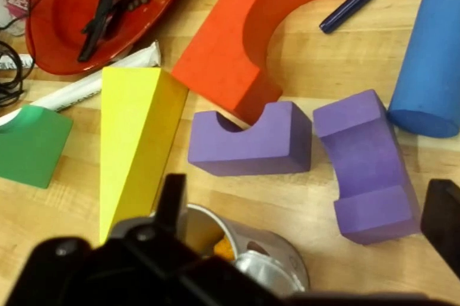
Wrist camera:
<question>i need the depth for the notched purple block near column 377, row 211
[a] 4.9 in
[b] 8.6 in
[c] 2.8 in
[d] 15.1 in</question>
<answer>b</answer>
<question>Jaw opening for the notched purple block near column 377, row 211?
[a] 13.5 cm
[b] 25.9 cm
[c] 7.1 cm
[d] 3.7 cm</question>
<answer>d</answer>
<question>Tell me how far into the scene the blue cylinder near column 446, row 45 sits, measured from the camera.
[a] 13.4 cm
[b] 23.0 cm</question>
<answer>b</answer>
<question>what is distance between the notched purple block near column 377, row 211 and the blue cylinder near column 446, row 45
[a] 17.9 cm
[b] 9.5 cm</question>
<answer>b</answer>
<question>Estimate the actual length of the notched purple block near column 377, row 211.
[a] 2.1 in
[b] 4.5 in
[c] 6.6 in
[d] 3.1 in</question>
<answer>d</answer>
